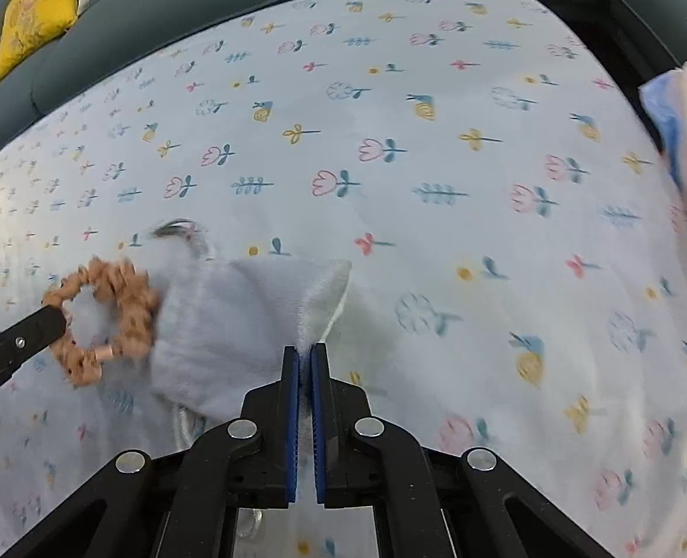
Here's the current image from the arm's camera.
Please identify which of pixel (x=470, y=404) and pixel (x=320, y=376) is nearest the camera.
pixel (x=320, y=376)
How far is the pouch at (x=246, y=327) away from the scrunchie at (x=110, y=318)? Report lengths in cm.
10.1
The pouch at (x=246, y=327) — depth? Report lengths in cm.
14.1
